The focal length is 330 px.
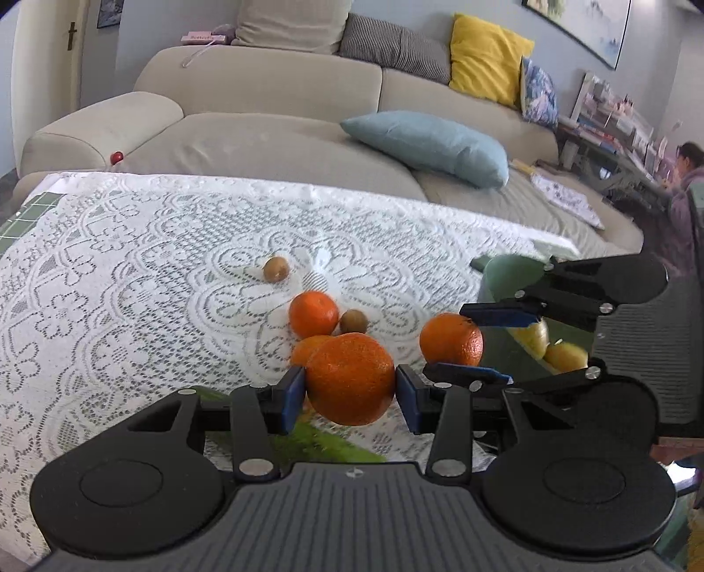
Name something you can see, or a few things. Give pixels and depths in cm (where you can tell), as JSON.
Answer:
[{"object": "lace cloth", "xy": [132, 282]}, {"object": "sofa", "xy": [264, 132], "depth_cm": 74.7}, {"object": "green bowl", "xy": [510, 275], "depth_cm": 33.3}, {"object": "smaller mandarin", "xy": [314, 308], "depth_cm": 27.0}]

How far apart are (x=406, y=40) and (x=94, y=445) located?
4.950 ft

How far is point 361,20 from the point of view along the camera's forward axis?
39.88 inches

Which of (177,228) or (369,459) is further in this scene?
(177,228)

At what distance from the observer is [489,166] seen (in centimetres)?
71.5

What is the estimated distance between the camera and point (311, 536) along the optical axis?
0.133 feet

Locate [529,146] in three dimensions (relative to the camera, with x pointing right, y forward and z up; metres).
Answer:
(0.849, 1.311, 0.712)

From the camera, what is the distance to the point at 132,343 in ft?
0.77

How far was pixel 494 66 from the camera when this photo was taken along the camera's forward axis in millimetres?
1113

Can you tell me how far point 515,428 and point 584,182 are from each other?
182.8cm

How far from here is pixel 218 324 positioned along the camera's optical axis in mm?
277

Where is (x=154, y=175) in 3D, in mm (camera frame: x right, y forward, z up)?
(-360, 487, 213)

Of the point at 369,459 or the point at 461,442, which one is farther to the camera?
the point at 369,459

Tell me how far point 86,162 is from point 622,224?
1.71 metres

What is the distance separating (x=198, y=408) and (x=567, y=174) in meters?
1.71

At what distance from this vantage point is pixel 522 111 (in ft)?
4.06

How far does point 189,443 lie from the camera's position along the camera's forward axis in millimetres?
68

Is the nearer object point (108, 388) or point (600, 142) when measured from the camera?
point (108, 388)
